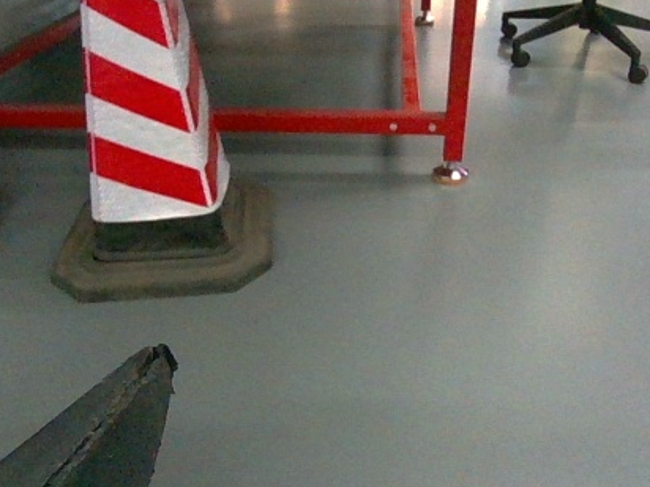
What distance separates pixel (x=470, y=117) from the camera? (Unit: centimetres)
Approximately 167.1 cm
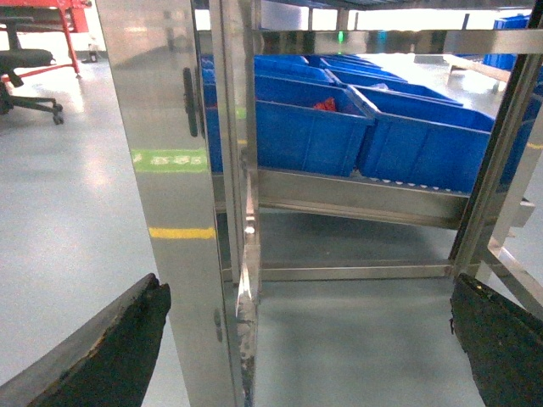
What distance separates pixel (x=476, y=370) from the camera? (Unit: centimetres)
Approximately 9.1 cm
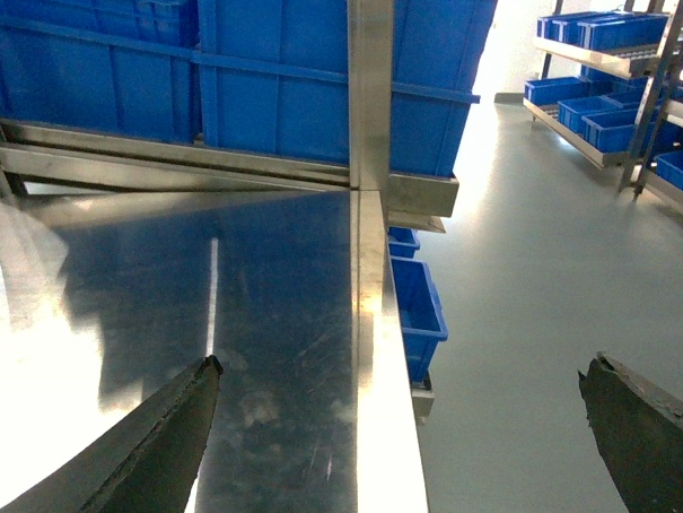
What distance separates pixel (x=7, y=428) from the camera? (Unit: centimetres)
Approximately 34.3 cm
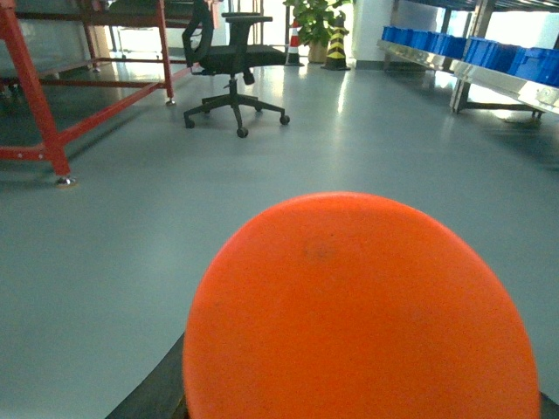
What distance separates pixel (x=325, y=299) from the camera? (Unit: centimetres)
Approximately 6.8 cm
